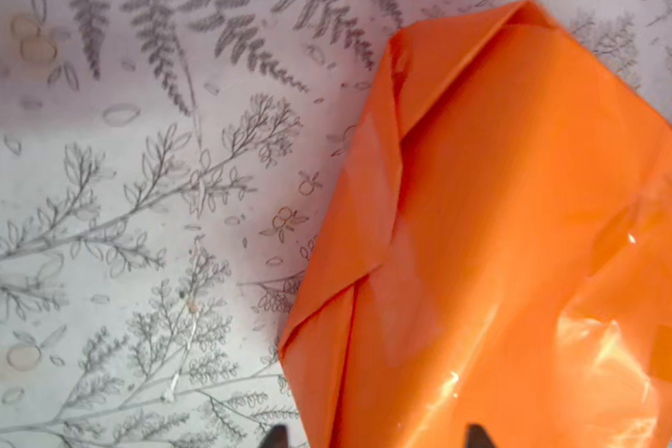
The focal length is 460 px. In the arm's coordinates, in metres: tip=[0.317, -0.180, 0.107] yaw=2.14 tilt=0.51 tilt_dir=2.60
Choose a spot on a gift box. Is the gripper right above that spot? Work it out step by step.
Gift box: pixel (537, 241)
Spot straight below the gripper: (271, 262)
Error right in the image ~ 0.057 m
Error up in the image ~ 0.025 m
Image right, in the arm's axes = (cos(yaw), sin(yaw)) = (cos(2.14), sin(2.14)) = (-0.539, 0.842)
Image up, in the arm's axes = (-sin(yaw), cos(yaw)) = (-0.842, -0.539)
Move = error right * image right + error up * image up = 0.057 * (-0.539, 0.842) + 0.025 * (-0.842, -0.539) = (-0.052, 0.035) m
Target = tip + move = (0.317, -0.180) + (-0.052, 0.035) = (0.265, -0.145) m
Distance to move = sqrt((-0.052)**2 + 0.035**2) = 0.063 m
Lined up (within 0.02 m)? 0.063 >= 0.02, so no
